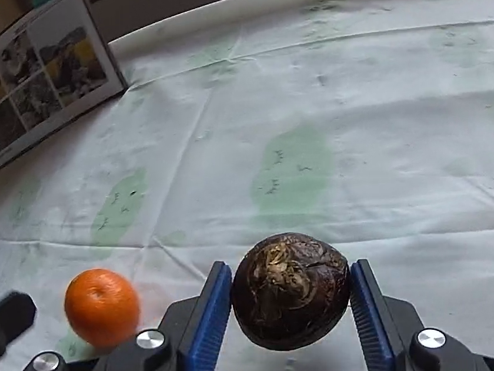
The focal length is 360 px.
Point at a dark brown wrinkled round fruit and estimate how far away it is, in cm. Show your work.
Position in the image: (292, 282)
Opposite edges: (236, 271), (342, 314)
Apparent span = √((342 - 236)² + (314 - 271)²) = 114 px
Physical span ≈ 3.8 cm
Distance = focal length · physical span / apparent span = 360 · 3.8 / 114 = 12.0 cm
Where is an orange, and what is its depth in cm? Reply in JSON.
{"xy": [103, 303], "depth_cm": 14.1}
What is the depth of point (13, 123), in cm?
34.7
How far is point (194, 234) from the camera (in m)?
0.193
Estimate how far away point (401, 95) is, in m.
0.215
